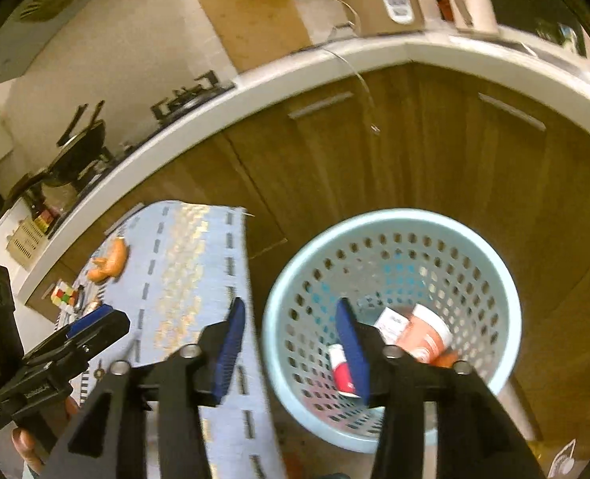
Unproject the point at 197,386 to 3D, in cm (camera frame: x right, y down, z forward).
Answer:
(-3.1, 4.7, 6.3)

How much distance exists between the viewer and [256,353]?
19.5 cm

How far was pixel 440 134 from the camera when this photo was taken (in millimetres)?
479

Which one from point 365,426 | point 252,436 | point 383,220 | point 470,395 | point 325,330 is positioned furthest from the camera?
point 325,330

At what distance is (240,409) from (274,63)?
845mm

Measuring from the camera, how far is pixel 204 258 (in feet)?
0.872

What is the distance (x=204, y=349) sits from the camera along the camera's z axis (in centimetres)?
8.0

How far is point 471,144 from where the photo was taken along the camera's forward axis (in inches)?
15.42

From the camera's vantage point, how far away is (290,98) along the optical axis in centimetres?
42.0

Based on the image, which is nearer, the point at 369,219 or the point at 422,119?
the point at 369,219

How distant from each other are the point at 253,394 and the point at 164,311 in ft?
0.439

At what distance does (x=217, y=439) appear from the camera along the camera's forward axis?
136mm

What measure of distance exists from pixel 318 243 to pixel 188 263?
16.2cm

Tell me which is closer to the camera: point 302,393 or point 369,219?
point 302,393

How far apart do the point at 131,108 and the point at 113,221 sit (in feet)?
2.049

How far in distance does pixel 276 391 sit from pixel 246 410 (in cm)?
4.4

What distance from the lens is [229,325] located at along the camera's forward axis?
97 mm

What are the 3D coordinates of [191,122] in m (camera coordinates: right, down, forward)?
(-0.189, -0.217, 0.386)

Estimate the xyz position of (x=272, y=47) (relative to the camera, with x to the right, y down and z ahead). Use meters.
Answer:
(-0.085, -0.751, 0.736)

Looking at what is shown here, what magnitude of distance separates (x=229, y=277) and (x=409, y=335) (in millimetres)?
261

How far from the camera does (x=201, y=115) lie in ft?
1.260

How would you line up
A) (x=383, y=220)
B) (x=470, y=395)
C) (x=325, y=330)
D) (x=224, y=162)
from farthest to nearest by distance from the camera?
(x=224, y=162)
(x=325, y=330)
(x=383, y=220)
(x=470, y=395)

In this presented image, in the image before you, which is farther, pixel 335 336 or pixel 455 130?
pixel 455 130
